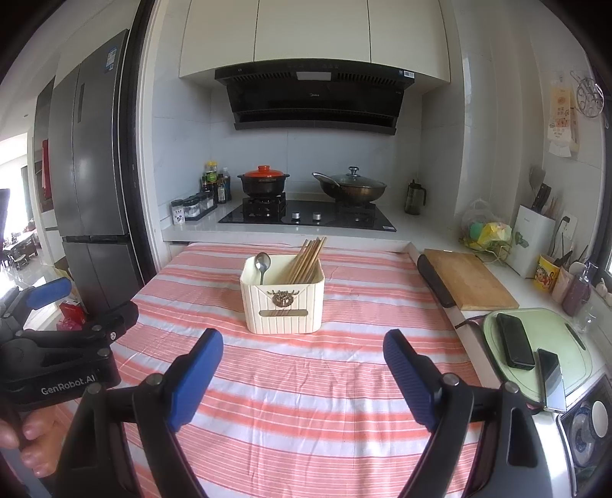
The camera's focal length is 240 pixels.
In the actual world, the spot at (352, 107) is how far from the striped tablecloth seen at (291, 402)?
123.8cm

Which is further off, the spot at (290, 258) or the striped tablecloth seen at (291, 402)?
the spot at (290, 258)

Range to the spot at (327, 449)?
26.3cm

